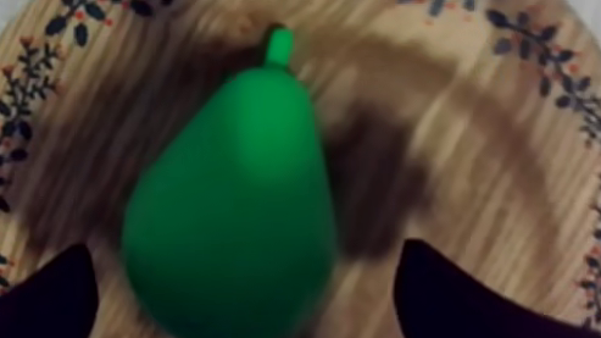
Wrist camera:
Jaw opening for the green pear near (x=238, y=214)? The green pear near (x=238, y=214) is approximately 0.069 m in width.
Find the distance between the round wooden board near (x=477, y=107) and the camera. The round wooden board near (x=477, y=107) appears at a camera distance of 0.153 m.
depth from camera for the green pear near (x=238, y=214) The distance between the lens and the green pear near (x=238, y=214) is 0.117 m.
